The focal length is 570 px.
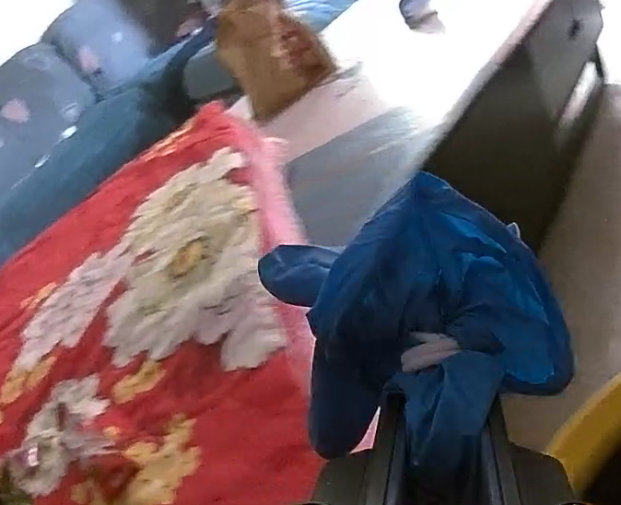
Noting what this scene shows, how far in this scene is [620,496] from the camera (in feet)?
0.804

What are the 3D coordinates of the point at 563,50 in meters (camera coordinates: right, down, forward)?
(0.527, -0.449, 1.088)

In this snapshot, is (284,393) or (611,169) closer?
(284,393)

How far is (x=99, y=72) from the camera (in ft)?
8.957

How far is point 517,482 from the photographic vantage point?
0.261 ft

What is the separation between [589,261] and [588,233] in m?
0.081

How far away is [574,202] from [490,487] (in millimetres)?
1184

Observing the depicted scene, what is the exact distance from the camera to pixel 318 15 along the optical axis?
1.678 metres

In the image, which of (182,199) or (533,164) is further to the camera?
(533,164)

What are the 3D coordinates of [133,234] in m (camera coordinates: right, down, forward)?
(-0.183, -0.019, 0.564)

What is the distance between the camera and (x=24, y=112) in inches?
98.77

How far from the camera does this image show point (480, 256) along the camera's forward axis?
112mm

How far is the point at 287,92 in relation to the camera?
109.9 centimetres

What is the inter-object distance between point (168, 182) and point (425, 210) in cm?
55.0

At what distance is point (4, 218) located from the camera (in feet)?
6.498

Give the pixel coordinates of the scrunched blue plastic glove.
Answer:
(434, 282)

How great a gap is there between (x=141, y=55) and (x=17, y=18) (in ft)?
2.714

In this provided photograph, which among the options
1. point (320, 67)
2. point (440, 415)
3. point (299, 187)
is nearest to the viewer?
point (440, 415)
